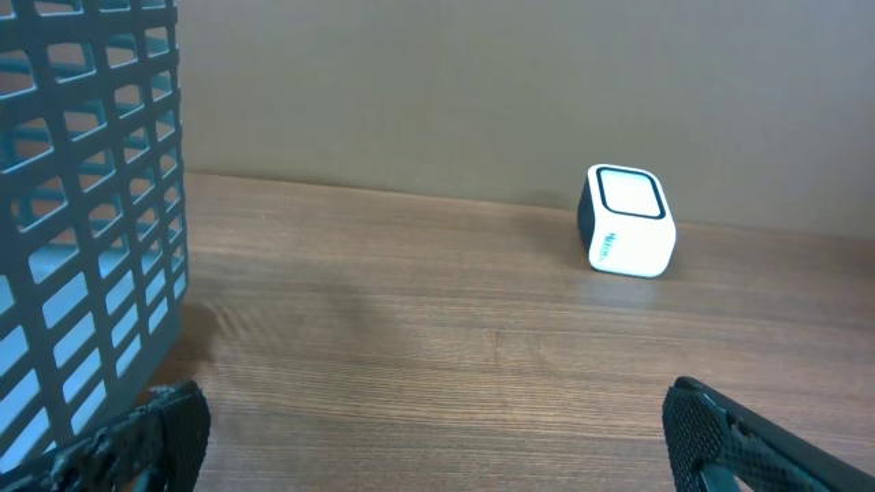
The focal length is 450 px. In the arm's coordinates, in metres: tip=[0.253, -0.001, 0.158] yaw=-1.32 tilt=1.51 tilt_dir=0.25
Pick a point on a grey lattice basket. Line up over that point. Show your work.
Grey lattice basket: pixel (92, 197)
Spot straight below the gripper: below the image
Error right in the image ≈ -0.151 m
Error up in the image ≈ 0.112 m
Image right, in the arm's axes = (cos(yaw), sin(yaw)) = (cos(-1.32), sin(-1.32)) = (0.248, -0.969)
Image up, in the arm's axes = (-sin(yaw), cos(yaw)) = (0.969, 0.248)
Move = error right × image right + error up × image up = -0.151 × (0.248, -0.969) + 0.112 × (0.969, 0.248) = (0.071, 0.174) m
New position = tip + move = (0.253, -0.001) + (0.071, 0.174) = (0.324, 0.173) m
Distance to move = √(0.071² + 0.174²) = 0.188 m
Lined up before the move (within 0.02 m)? 0.188 ≥ 0.02, so no
